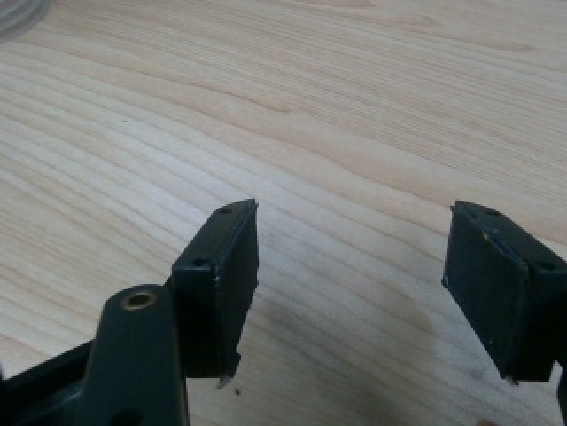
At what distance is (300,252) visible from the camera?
0.125 meters

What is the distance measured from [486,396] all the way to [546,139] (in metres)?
0.108

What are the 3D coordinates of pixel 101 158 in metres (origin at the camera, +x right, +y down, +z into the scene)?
(-0.068, -0.020, 0.150)

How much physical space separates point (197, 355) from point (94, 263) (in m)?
0.070

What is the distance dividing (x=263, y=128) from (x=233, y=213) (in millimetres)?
73

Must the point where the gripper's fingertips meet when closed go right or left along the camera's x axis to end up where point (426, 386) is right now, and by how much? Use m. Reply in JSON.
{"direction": "right", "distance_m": 0.021}

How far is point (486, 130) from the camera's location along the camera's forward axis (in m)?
0.152

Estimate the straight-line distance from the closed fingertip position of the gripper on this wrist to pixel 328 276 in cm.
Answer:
1.5

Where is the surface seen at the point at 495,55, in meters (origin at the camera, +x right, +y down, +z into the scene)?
(0.103, -0.077, 0.179)

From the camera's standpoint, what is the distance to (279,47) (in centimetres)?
18.6

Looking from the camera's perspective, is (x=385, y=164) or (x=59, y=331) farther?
(x=385, y=164)

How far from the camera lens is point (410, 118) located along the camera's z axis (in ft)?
0.516

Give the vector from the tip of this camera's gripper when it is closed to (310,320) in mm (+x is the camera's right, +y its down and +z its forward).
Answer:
(-10, 23, 2)

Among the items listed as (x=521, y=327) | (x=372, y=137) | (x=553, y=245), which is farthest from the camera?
(x=372, y=137)

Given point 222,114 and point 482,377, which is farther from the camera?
point 222,114

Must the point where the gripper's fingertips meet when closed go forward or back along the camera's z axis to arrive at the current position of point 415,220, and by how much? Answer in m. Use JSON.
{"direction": "forward", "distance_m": 0.019}

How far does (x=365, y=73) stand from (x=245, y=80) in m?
0.055

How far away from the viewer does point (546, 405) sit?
3.82 inches

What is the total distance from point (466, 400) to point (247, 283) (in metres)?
0.068

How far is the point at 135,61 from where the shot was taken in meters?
0.183

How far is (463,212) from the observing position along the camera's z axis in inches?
3.46

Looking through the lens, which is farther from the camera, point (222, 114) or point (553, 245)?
point (222, 114)

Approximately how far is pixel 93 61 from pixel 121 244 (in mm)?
102

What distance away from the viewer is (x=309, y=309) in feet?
0.377

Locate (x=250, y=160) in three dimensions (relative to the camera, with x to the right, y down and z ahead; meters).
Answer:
(-0.012, -0.020, 0.148)

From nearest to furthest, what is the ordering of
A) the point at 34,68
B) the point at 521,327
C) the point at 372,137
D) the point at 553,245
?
1. the point at 521,327
2. the point at 553,245
3. the point at 372,137
4. the point at 34,68

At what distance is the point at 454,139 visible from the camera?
150mm
